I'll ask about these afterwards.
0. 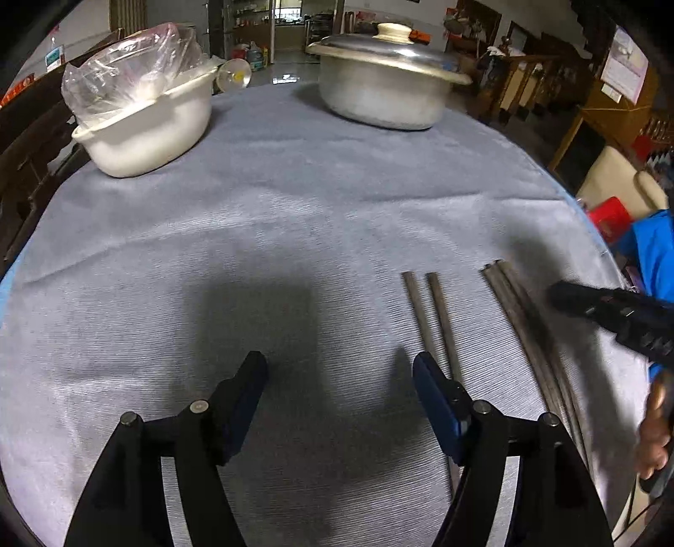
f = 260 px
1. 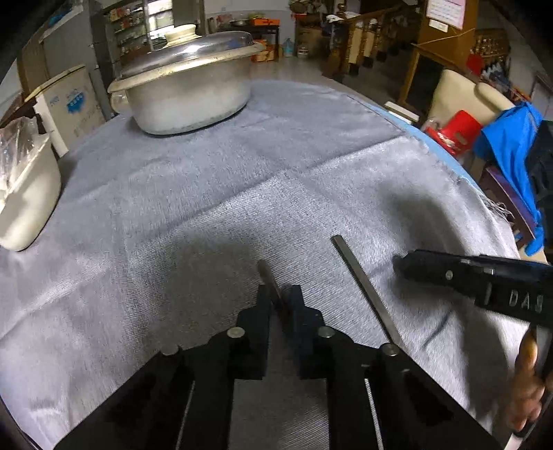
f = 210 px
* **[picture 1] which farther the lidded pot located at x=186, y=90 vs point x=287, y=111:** point x=287, y=111
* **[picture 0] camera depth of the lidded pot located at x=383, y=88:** 25.3 centimetres
